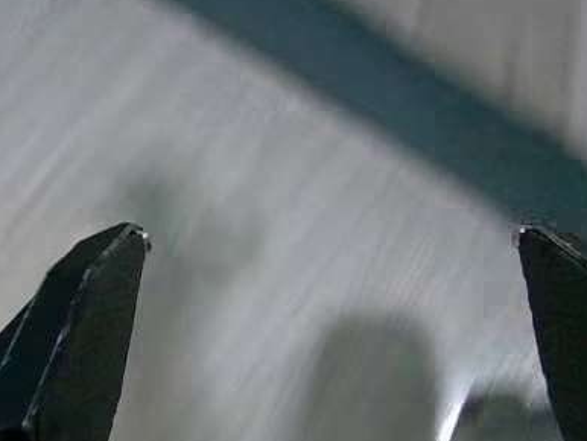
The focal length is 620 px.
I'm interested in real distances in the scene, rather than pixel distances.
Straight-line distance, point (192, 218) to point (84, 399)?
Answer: roughly 514 millimeters
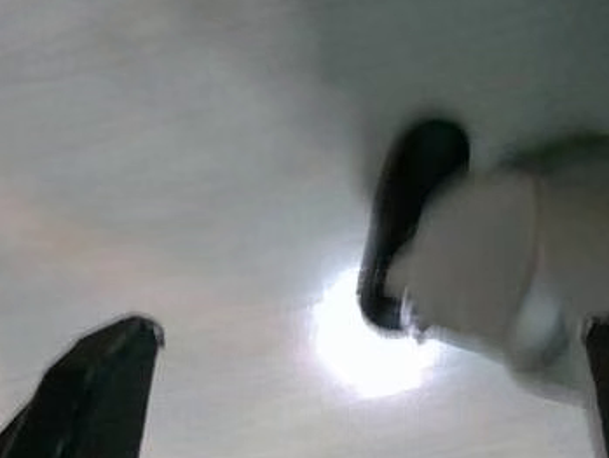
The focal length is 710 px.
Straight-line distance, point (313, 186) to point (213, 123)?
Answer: roughly 93 millimeters
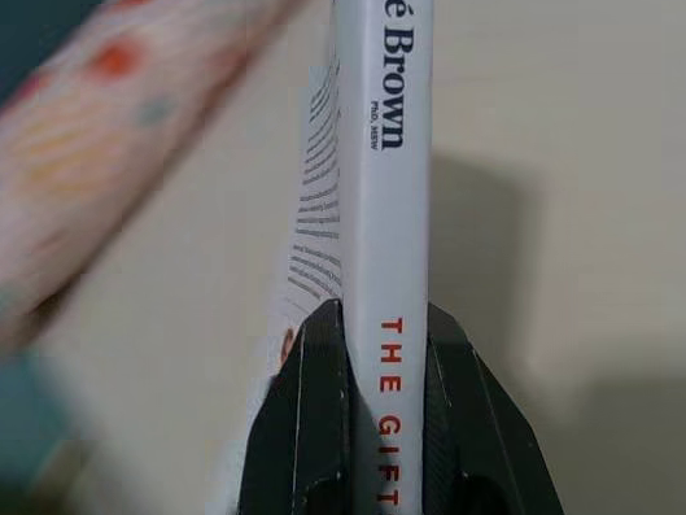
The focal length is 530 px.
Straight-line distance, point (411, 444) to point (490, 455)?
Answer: roughly 13 millimeters
